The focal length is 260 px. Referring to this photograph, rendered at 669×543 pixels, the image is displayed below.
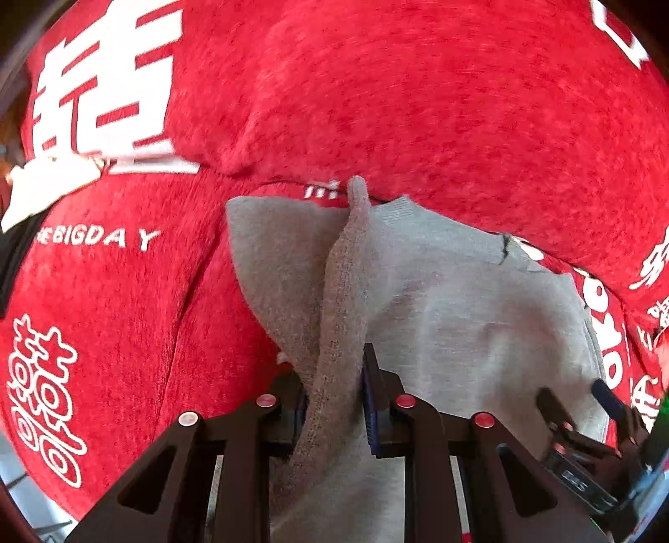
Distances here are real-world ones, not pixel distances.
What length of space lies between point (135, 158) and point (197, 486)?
37.0cm

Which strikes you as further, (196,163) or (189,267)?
(196,163)

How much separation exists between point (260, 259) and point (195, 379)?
0.12 meters

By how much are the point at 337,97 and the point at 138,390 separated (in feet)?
0.98

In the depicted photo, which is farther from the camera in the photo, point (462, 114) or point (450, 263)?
point (450, 263)

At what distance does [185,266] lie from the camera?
0.22m

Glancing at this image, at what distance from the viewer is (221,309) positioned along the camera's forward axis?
0.21m

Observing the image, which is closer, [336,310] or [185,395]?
[336,310]

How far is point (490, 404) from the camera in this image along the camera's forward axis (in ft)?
0.50

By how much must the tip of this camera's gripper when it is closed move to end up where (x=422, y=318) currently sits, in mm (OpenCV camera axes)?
(63, -10, 49)

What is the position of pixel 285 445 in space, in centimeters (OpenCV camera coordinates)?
(-1.5, 4.7, 6.4)

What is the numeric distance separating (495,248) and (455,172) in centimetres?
9.6

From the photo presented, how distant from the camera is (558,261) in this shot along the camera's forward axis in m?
0.26

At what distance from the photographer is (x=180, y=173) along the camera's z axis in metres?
0.27

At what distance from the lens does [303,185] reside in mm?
269

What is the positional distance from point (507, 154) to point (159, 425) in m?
0.38

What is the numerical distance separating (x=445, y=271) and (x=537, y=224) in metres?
0.14

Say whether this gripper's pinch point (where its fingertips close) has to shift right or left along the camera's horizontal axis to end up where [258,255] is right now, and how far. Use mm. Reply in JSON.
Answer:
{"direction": "left", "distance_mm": 43}

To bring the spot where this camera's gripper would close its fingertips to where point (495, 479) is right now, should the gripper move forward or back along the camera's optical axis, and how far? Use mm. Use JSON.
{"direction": "back", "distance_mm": 89}

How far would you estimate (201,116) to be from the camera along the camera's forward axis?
19.4 cm

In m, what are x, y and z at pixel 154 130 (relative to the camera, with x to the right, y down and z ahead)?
(-0.203, -0.172, 0.196)

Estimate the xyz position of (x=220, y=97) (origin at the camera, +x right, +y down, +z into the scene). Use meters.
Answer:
(-0.111, -0.179, 0.182)

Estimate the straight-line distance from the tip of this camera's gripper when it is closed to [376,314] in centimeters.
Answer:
5.4

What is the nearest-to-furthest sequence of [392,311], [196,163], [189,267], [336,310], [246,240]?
[336,310], [246,240], [392,311], [189,267], [196,163]

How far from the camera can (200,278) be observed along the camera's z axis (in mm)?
223

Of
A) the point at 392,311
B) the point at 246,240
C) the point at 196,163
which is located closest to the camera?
the point at 246,240

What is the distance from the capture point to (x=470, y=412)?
0.15 m
